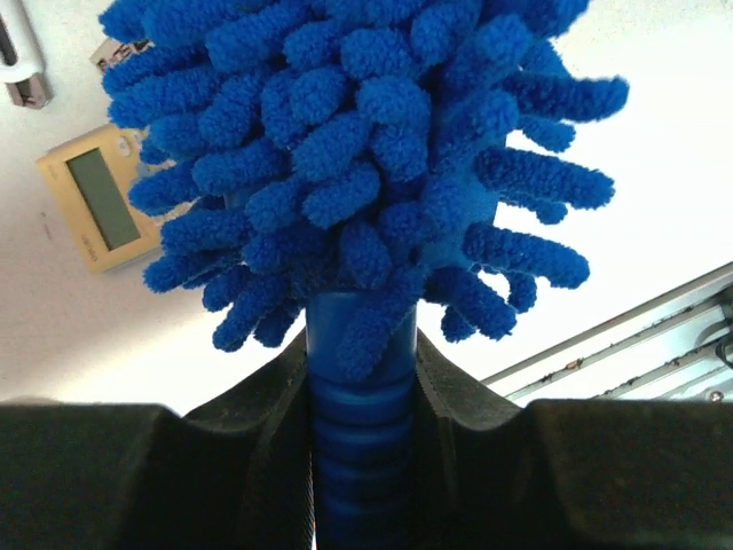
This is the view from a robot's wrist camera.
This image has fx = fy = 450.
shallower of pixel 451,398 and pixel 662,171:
pixel 451,398
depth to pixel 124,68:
3 inches
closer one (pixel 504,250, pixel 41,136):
pixel 504,250
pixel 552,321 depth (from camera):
12 inches
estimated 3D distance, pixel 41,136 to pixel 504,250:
12 inches
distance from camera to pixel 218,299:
4 inches
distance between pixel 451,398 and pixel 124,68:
4 inches
